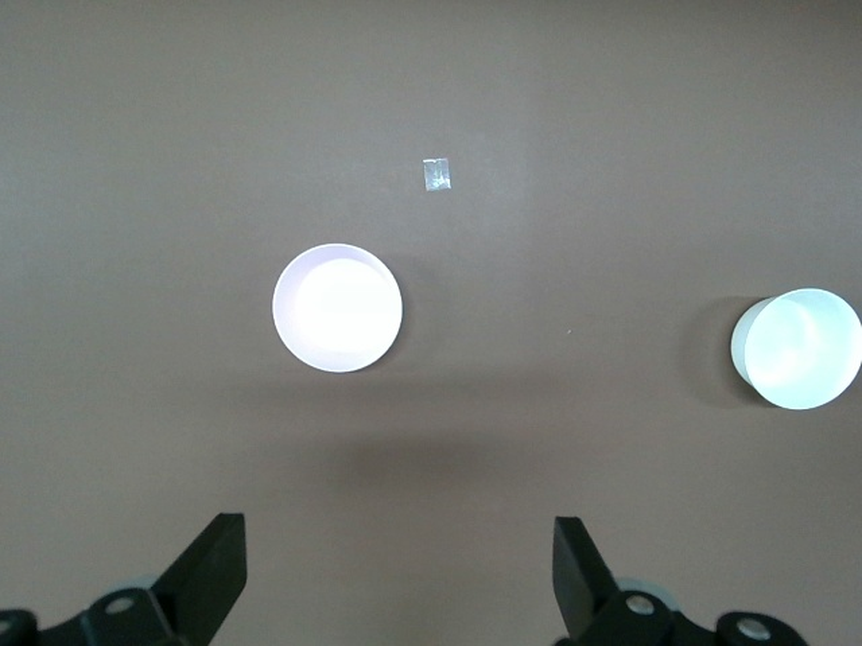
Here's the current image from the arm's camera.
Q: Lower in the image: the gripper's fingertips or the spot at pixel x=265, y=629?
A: In the image, the spot at pixel x=265, y=629 appears lower than the gripper's fingertips.
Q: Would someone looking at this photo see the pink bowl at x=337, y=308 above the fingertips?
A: Yes.
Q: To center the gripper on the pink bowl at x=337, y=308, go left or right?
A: From what I can see, left.
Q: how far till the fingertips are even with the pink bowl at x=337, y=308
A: 36.6 cm from the fingertips.
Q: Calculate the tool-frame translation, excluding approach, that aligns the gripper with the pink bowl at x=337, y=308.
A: Go 8.9 cm to the left and 5.0 cm up.
